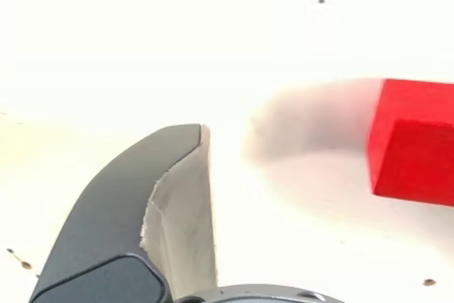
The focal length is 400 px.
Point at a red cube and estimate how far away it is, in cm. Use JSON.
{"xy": [436, 132], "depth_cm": 15.6}
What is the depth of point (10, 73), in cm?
24.3
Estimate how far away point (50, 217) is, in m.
0.316
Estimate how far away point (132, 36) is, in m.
0.209
